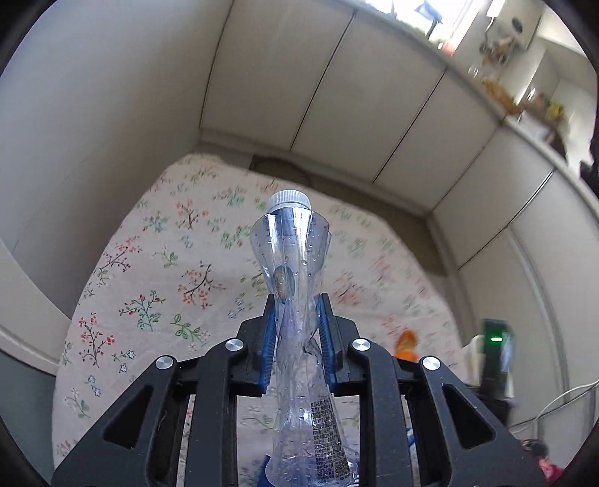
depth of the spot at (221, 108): 75 centimetres
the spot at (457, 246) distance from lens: 88 centimetres
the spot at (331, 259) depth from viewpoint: 35 centimetres
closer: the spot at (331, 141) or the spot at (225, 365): the spot at (225, 365)
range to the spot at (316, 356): 9 centimetres
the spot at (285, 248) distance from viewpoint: 12 centimetres
